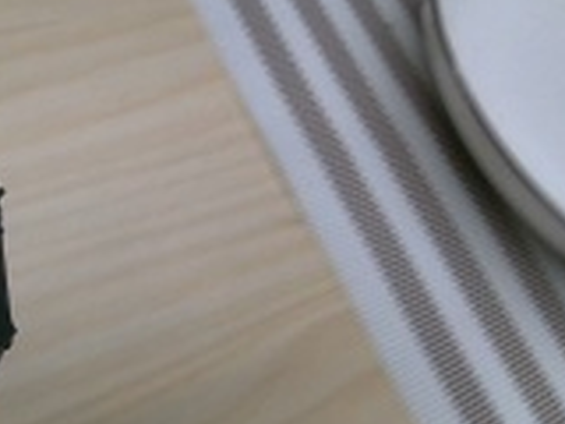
Give me the direct distance from the striped mat @ (333, 79) to the surface at (485, 231). Answer in a sentence. Answer: It comes to 0.068m.
Depth reading at the surface at (510, 58)? Tell me briefly. Answer: Somewhere near 0.288m.
What is the range offset of the surface at (213, 22) behind the surface at (220, 376)? Tell me briefly. Answer: Approximately 0.052m.
which one is more distant the striped mat @ (333, 79) or the surface at (61, 358)
Answer in a sentence. Answer: I think the striped mat @ (333, 79).
Does the surface at (15, 150) or the surface at (485, 231) sit farther from the camera? Answer in a sentence. Answer: The more distant is the surface at (485, 231).
